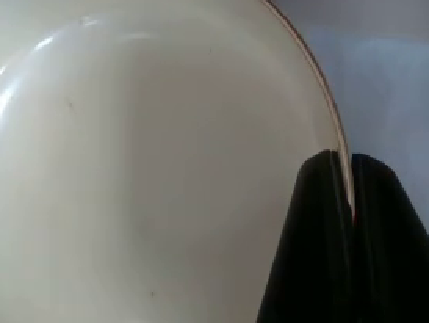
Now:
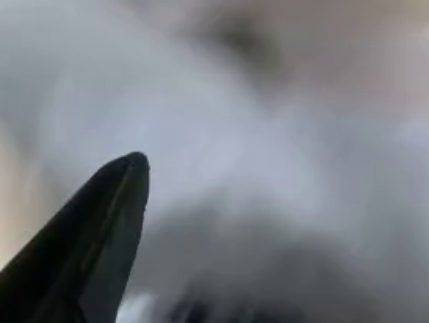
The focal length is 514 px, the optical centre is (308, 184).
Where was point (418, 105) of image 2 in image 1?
[367, 21]
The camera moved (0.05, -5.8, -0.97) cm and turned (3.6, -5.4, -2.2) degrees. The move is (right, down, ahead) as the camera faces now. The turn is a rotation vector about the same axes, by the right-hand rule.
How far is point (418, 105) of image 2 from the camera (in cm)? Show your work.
In image 1: (367, 21)
Lens distortion: small
Without the rotation = (367, 21) rotated by (-3.6, 5.4, 2.2) degrees = (421, 57)
Disparity in y = 57 - 105 = -48 px
Pixels from centre = 57 - 184 = -127 px
Depth = (focal length · move down - pixels from centre · move ahead) / disparity = (514 · (-5.8) - (-127) · (-0.97)) / (-48) = (-2981.2 - 123.19) / (-48) = -3104.39 / (-48) = 64.7 cm
